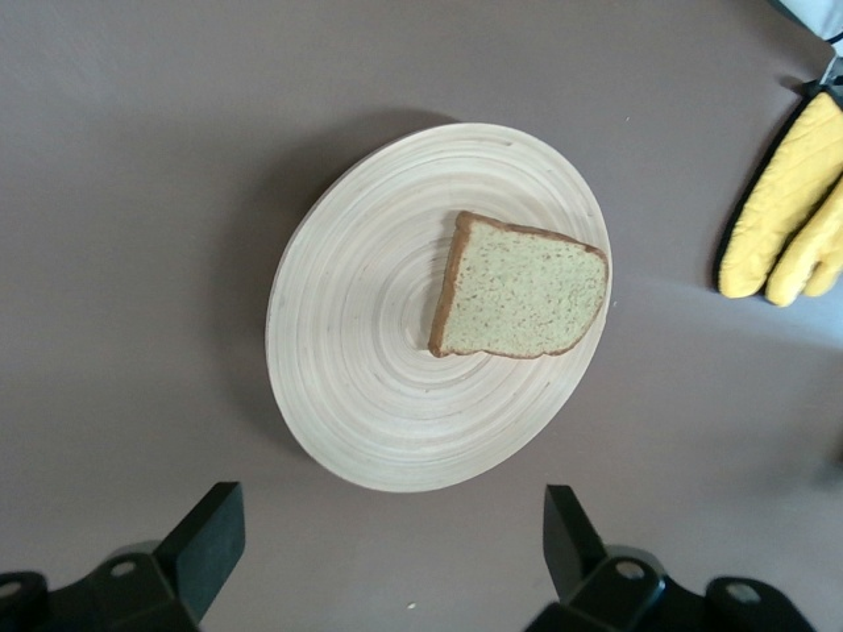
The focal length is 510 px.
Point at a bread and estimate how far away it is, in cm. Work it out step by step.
Location: (522, 295)
Opposite edges: (508, 356), (537, 229)
Apparent size = √((537 - 508)² + (356 - 229)²) = 130 px
Actual size ≈ 11.2 cm
Depth = focal length · actual size / apparent size = 510 · 11.2 / 130 = 43.9 cm
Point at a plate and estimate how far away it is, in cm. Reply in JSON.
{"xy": [397, 418], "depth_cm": 43.7}
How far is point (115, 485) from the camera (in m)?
0.367
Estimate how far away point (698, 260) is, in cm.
57.0
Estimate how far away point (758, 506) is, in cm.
87.2
